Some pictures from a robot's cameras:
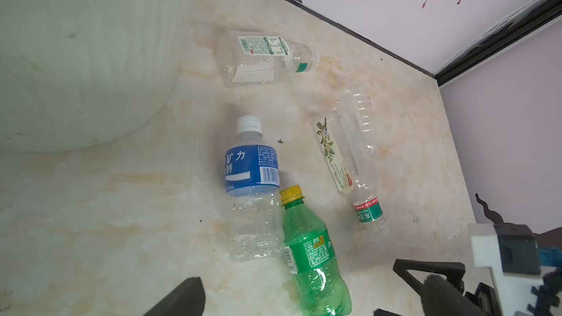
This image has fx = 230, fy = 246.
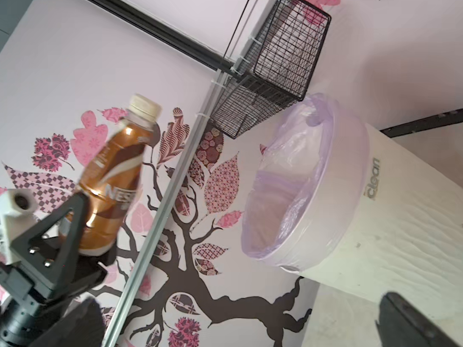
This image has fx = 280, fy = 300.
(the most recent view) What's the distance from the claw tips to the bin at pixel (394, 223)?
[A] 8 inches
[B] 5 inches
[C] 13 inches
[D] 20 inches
C
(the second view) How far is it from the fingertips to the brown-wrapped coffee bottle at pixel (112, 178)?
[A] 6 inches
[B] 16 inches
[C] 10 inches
C
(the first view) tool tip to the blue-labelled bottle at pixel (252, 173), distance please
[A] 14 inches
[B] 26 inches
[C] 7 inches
C
